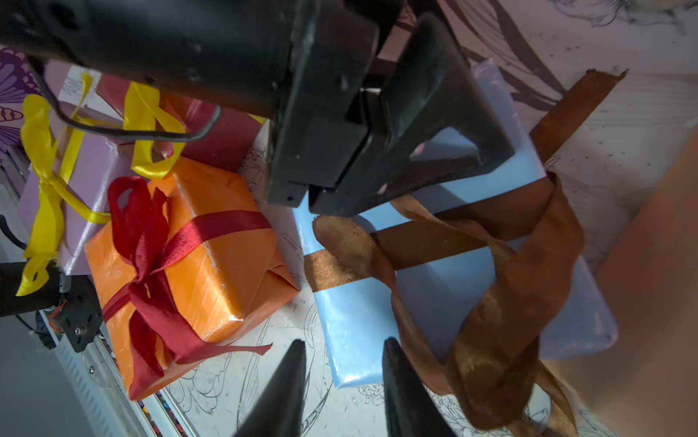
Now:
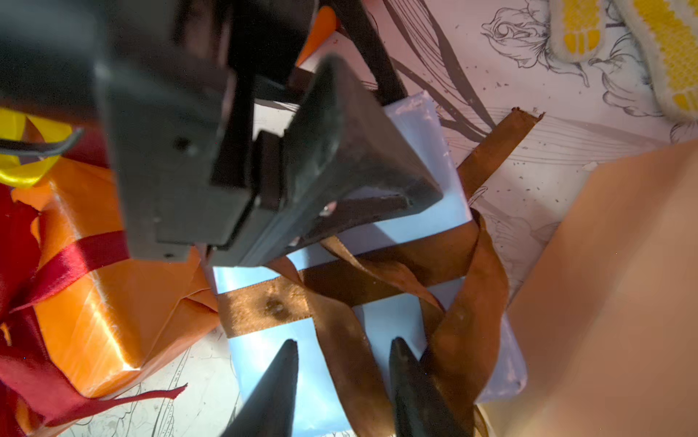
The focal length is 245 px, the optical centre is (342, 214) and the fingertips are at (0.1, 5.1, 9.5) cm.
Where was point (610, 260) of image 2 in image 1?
out of view
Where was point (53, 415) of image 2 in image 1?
[181, 354]
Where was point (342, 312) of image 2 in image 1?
[416, 265]
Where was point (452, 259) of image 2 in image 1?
[525, 214]
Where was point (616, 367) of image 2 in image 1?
out of view
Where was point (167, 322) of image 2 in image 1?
[258, 286]
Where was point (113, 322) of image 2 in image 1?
[222, 281]
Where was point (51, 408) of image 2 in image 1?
[180, 348]
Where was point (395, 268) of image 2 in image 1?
[467, 223]
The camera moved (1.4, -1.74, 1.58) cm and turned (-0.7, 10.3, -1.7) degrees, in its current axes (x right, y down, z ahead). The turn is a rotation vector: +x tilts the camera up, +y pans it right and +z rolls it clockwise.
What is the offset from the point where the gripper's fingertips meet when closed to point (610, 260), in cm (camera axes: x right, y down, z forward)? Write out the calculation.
Same point in image 1: out of view, so can't triangulate
Depth by eye ≈ 11.7 cm
Right of the camera = (x − centre x) × depth ÷ focal length = (610 − 342) × 11.7 ÷ 245 = 12.8 cm
Down from the camera = (y − centre y) × depth ÷ focal length = (260 − 214) × 11.7 ÷ 245 = 2.2 cm
From the fingertips = (right, down, depth) − fingertips = (12.8, 2.2, 11.7) − (0.1, 5.1, 9.5) = (12.7, -2.9, 2.2) cm
Between the fingers? no
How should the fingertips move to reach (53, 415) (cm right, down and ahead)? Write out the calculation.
Same point in image 1: (181, 354)
Lens distortion: small
Corrected for the turn = (181, 354) rotated by (0.7, -10.3, 1.7) degrees = (105, 365)
Shift in x = 105 − 53 = 52 px
Pixels from centre = 105 − 342 = -237 px
Depth = (focal length × move right − pixels from centre × move ahead) ÷ shift = (245 × 1.4 − (-237) × 1.58) ÷ 52 = (343 − (-374.46)) ÷ 52 = 717.46 ÷ 52 = 13.8 cm
Right of the camera ≈ -16.3 cm
Down from the camera ≈ 10.6 cm
From the fingertips = (right, down, depth) − fingertips = (-16.3, 10.6, 13.8) − (0.1, 5.1, 9.5) = (-16.4, 5.5, 4.3) cm
Between the fingers? no
